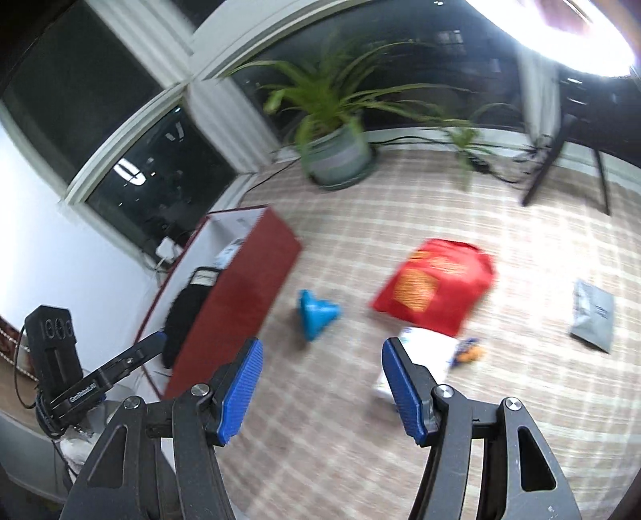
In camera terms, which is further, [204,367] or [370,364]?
[204,367]

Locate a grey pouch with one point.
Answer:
(593,316)

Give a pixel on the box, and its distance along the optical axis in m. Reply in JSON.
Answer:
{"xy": [240, 288], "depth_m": 0.315}

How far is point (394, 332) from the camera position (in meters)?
0.264

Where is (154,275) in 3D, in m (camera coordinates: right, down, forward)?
(-0.394, -0.005, 0.489)

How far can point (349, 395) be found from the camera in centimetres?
24.8

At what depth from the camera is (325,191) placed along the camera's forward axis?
465 millimetres

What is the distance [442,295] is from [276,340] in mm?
223

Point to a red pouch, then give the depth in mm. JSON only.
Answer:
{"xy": [437, 280], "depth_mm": 221}

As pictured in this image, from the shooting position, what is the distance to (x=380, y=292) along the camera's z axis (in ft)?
0.890

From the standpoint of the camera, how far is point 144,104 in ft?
1.237

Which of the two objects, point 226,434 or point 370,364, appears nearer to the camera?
point 226,434

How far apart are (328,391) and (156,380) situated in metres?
0.249

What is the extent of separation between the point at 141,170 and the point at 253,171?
0.334 metres

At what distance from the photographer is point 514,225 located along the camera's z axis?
247mm

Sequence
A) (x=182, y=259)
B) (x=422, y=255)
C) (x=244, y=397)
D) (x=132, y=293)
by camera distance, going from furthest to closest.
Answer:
(x=132, y=293) → (x=182, y=259) → (x=422, y=255) → (x=244, y=397)

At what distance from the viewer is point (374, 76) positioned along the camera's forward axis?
0.335m

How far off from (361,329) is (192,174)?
1.951 ft

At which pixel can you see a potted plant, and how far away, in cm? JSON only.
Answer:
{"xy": [337, 148], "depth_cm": 36.8}

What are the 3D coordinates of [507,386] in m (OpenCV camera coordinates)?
(0.181, 0.106, 0.172)

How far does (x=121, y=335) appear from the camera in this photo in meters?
0.430

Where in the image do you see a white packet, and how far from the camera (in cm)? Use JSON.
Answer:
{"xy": [421, 356], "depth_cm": 20.3}
